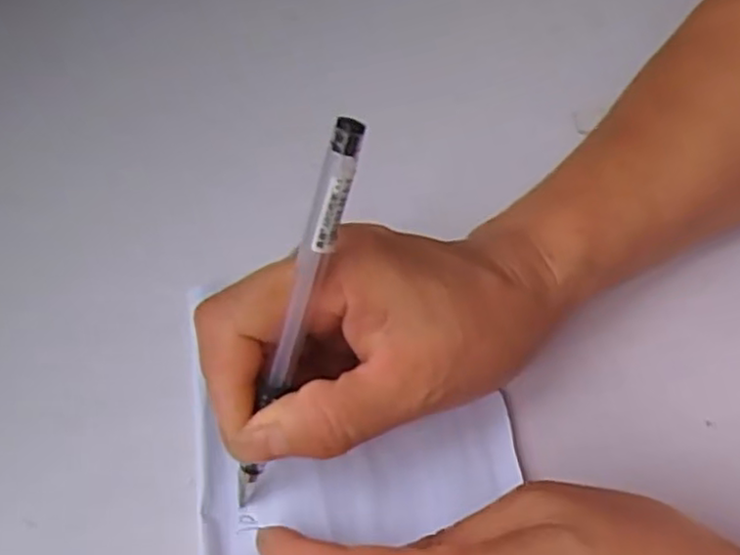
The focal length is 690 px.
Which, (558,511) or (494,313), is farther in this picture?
(494,313)

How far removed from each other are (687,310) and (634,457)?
0.251 ft

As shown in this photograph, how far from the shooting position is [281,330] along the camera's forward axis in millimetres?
210

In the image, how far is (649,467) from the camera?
0.841 ft

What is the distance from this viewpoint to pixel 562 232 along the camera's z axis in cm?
25.6

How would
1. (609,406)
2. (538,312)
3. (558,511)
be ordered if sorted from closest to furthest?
1. (558,511)
2. (538,312)
3. (609,406)

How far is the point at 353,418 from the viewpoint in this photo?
0.207 m

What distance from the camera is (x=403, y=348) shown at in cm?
21.4

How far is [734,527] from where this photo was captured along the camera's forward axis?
243mm

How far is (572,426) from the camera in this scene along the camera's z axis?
0.264m

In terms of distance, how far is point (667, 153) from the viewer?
10.87 inches

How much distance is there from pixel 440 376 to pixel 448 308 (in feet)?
0.071

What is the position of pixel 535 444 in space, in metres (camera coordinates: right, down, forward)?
(0.062, 0.063, 0.259)

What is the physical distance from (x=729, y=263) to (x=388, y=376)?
0.191 m

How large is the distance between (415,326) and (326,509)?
7.6 centimetres

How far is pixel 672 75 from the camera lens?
1.008 ft

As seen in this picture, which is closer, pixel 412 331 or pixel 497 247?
pixel 412 331

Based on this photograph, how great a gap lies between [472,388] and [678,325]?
12.1 centimetres

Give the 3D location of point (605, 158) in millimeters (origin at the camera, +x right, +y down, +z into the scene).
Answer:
(97, -49, 282)

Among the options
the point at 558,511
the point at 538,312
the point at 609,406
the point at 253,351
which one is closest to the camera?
the point at 558,511

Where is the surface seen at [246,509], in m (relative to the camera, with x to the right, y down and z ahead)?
(-0.043, 0.081, 0.239)

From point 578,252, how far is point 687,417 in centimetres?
8.2

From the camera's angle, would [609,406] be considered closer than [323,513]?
No
